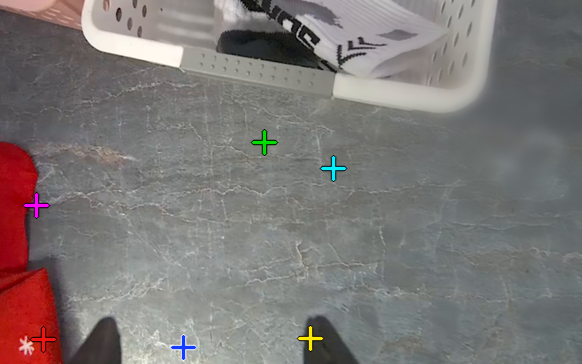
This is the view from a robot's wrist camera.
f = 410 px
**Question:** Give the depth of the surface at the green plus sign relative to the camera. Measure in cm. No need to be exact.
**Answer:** 29

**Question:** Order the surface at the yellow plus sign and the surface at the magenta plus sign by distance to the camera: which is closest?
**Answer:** surface at the yellow plus sign

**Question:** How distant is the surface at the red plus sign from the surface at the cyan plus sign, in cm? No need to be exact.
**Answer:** 23

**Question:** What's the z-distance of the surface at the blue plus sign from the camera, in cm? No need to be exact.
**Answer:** 29

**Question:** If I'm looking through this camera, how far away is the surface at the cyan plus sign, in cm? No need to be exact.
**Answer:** 29

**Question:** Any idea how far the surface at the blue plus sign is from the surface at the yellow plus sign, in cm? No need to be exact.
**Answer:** 22

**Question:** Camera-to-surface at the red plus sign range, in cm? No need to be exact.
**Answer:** 27

